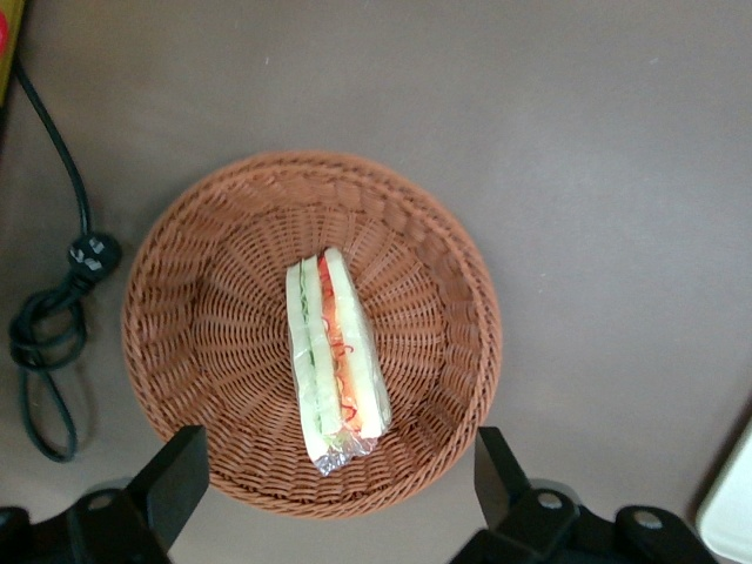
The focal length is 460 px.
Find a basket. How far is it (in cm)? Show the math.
Position in the image: (176, 353)
Endpoints: (122, 334), (501, 334)
Size in pixels = 501 − 122 = 379 px
Physical size ≈ 28.9 cm
Distance = focal length × physical size ÷ size in pixels = 460 × 28.9 ÷ 379 = 35.1 cm
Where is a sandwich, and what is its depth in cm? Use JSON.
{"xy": [335, 360], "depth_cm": 30.4}
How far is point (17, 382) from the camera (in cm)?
42.0
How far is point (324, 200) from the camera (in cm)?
35.8
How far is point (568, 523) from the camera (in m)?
0.10
